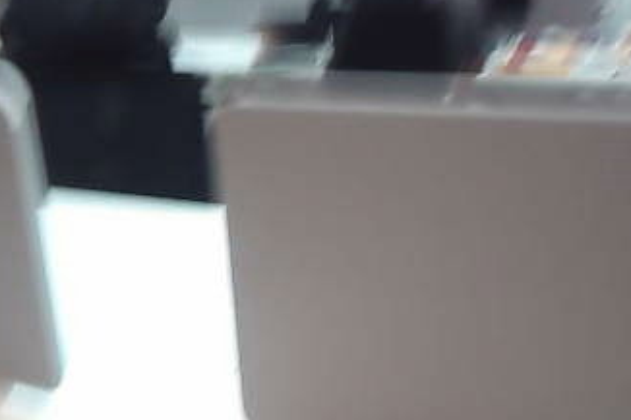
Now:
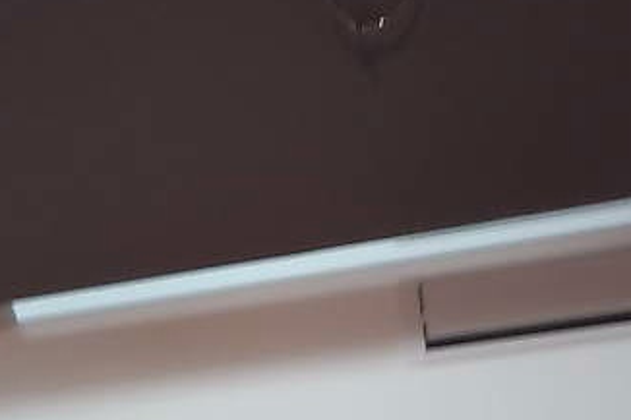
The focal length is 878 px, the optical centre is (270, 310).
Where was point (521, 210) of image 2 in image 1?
out of view
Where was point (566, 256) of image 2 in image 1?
out of view
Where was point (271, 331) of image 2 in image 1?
out of view
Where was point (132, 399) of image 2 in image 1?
out of view
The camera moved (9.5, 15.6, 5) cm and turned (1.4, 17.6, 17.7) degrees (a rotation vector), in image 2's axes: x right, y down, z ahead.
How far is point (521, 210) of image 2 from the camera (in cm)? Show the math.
Match in image 1: out of view, so can't triangulate
Estimated depth ≈ 58.2 cm
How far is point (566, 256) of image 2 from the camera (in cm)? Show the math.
Match in image 1: out of view, so can't triangulate
Estimated depth ≈ 57.4 cm
